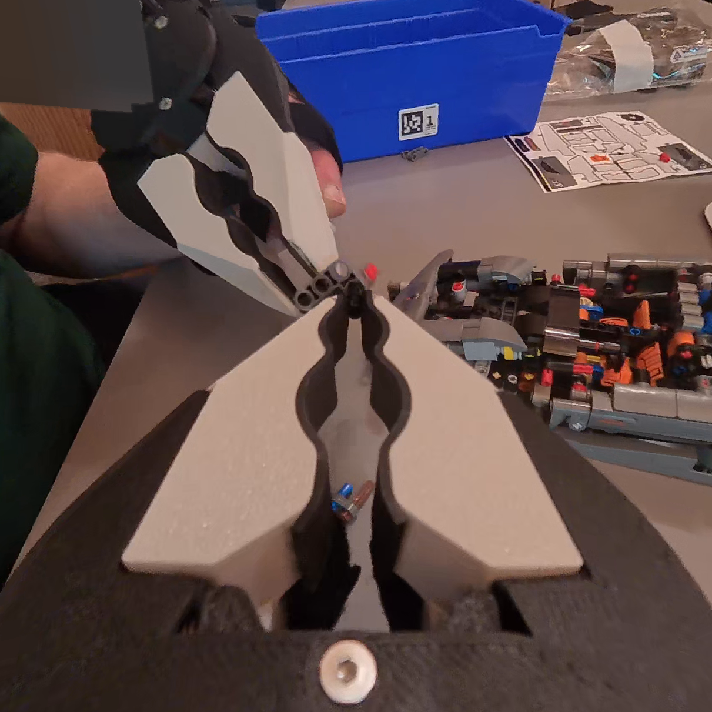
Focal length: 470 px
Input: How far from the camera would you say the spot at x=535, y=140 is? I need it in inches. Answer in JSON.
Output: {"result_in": 19}
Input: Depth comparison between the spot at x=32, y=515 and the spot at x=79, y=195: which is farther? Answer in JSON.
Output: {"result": "spot at x=79, y=195"}
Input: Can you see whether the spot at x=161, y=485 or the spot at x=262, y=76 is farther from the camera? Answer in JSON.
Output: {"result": "spot at x=262, y=76"}
